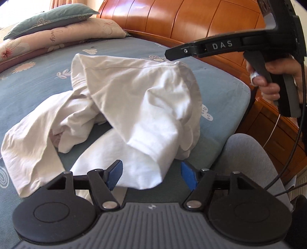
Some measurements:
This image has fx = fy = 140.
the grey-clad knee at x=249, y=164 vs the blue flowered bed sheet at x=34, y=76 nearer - the grey-clad knee
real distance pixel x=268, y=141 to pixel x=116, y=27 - 1.277 meters
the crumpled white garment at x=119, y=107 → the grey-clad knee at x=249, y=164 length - 0.285 meters
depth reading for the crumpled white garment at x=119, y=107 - 0.214 meters
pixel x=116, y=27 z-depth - 0.894 meters
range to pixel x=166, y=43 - 0.876 meters
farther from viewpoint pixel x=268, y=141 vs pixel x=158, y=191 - pixel x=268, y=141
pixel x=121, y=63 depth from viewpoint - 0.239 meters
